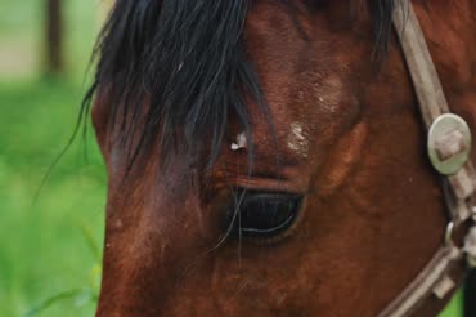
Operator: What gripper opening do I need for the metal buckle at (449, 143) (centimetres)?
Robot: 3.5
Operator: What's the camera's distance to the metal buckle at (449, 143) (centimetres)?
Robot: 107.1
